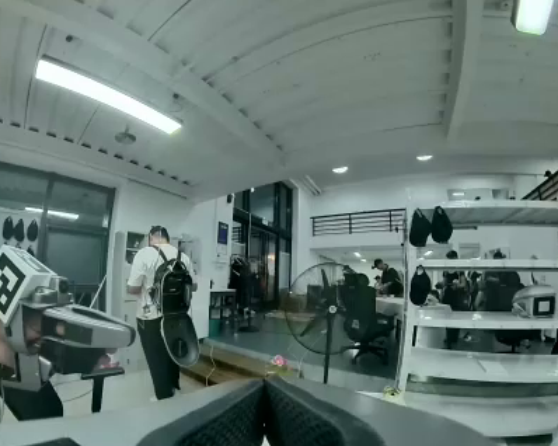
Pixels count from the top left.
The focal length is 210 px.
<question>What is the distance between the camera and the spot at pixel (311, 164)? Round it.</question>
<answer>The spot at pixel (311, 164) sits about 2.6 m away.</answer>
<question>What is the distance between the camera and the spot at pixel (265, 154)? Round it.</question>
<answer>The spot at pixel (265, 154) sits about 2.5 m away.</answer>
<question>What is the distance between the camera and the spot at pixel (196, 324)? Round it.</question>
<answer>The spot at pixel (196, 324) sits about 2.7 m away.</answer>
